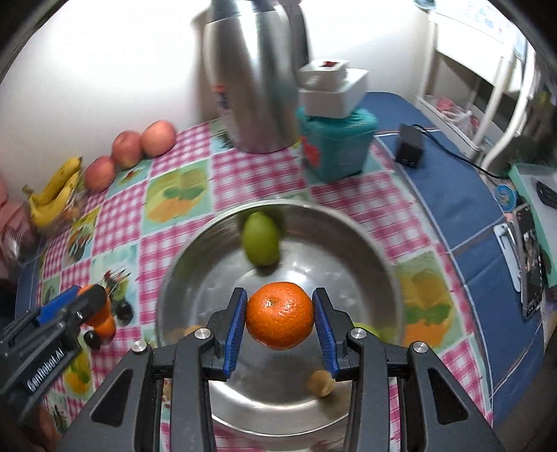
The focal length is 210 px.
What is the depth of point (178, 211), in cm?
27.6
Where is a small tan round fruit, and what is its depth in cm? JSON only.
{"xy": [322, 383], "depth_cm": 14.8}
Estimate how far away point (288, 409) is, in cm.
15.3
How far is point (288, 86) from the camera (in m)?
0.230
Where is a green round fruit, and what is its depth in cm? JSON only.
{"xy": [260, 233], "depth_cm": 20.4}
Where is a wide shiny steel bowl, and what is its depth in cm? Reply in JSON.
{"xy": [265, 401], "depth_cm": 16.1}
